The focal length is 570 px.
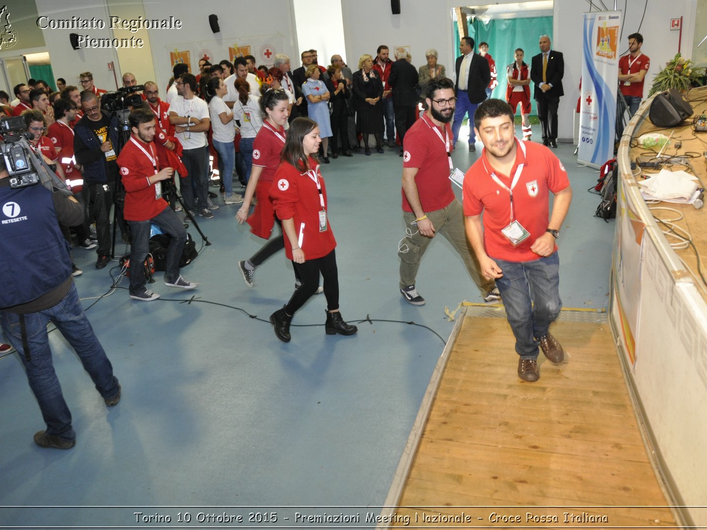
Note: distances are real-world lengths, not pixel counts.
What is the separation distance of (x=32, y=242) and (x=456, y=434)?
2452 mm

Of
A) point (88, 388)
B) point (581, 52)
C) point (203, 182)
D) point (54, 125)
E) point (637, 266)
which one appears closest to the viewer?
point (637, 266)

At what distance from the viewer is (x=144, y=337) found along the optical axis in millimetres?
4638

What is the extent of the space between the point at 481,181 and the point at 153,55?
13.8 meters

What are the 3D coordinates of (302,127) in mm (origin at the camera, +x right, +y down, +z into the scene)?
(-327, -877, 3678)

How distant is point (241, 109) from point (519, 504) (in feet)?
21.3

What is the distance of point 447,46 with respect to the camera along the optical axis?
38.1 ft

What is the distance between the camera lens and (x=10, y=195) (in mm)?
3001

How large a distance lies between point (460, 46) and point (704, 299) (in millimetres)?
8908

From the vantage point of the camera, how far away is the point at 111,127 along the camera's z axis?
6.07m

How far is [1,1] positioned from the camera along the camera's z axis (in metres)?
16.4

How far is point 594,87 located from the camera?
8.07m

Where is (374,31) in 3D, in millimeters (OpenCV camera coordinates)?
(446, -4940, 12101)

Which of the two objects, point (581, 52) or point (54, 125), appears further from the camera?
point (581, 52)

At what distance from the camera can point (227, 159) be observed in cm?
791

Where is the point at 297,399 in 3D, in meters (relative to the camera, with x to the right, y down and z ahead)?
(-0.35, 0.85, 3.61)

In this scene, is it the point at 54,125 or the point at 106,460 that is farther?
the point at 54,125

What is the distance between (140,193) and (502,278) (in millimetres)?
3212

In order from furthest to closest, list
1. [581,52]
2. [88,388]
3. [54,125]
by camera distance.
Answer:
1. [581,52]
2. [54,125]
3. [88,388]

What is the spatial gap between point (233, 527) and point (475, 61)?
9002 millimetres

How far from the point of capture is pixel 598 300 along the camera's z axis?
4.38 meters

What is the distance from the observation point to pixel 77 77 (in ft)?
51.9

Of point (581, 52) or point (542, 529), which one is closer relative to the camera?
point (542, 529)
